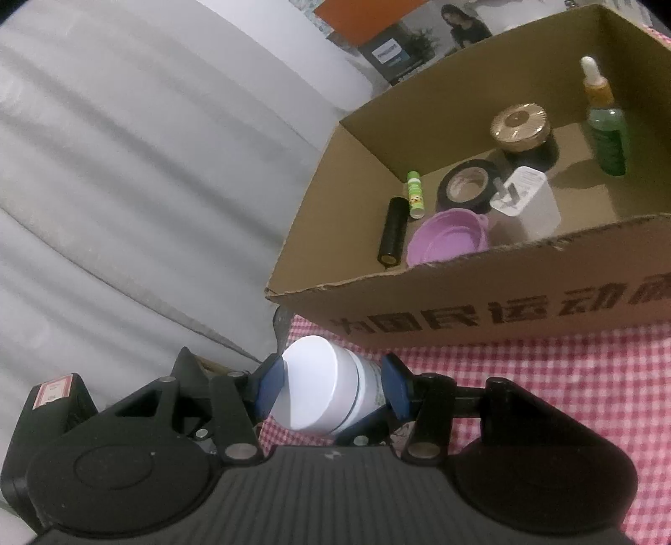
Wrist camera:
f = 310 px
In this image, the depth of the black tape roll at (466, 187) is roughly 26.8 cm.
The cardboard box at (503, 294) has a depth from the camera of 12.9 cm.
The z-distance from the camera to the point at (376, 152) is 32.9 cm.
The point at (130, 99) sits 89.0 cm from the camera.
